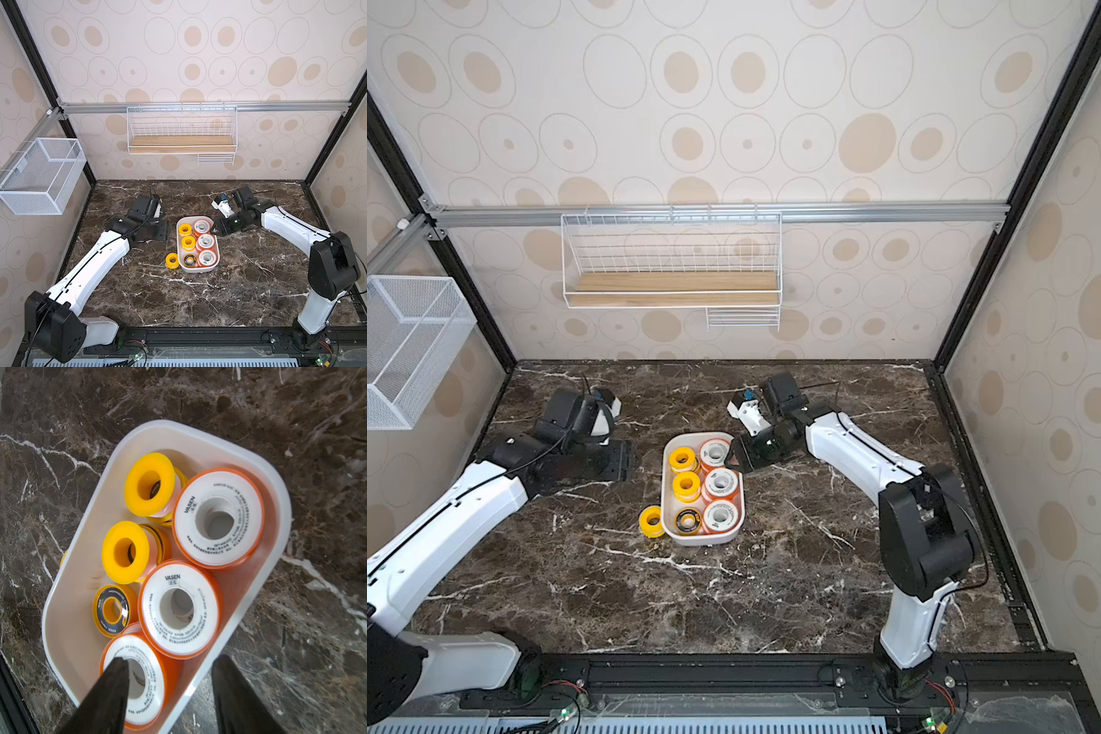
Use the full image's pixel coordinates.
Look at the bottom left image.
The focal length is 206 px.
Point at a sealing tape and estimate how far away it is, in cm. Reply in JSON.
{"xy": [189, 516], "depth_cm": 16.9}
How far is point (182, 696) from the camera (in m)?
0.147
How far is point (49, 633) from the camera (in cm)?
21.4
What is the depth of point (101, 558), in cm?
23.1
